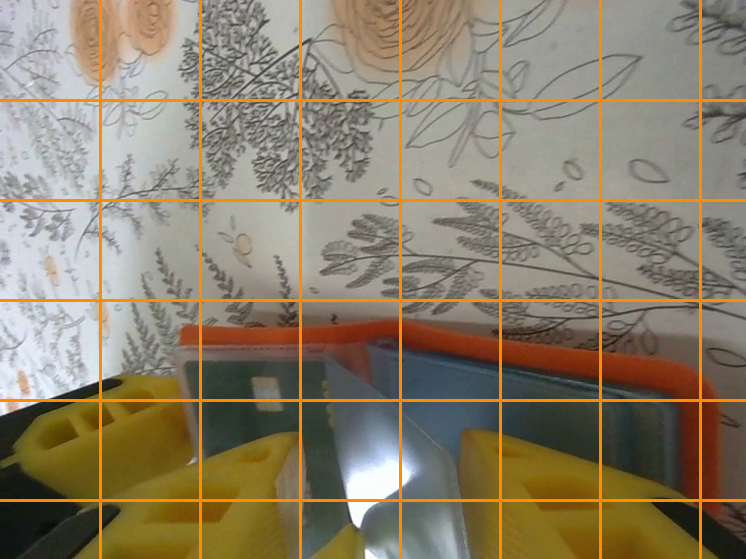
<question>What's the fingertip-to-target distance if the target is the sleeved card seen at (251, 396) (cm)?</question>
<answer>About 5.6 centimetres.</answer>
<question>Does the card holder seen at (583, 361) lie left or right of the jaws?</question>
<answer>Right.</answer>
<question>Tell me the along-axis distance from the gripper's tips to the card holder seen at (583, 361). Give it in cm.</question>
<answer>About 0.8 centimetres.</answer>
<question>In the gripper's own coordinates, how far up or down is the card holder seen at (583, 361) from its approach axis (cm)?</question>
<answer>Up: 1.6 centimetres.</answer>
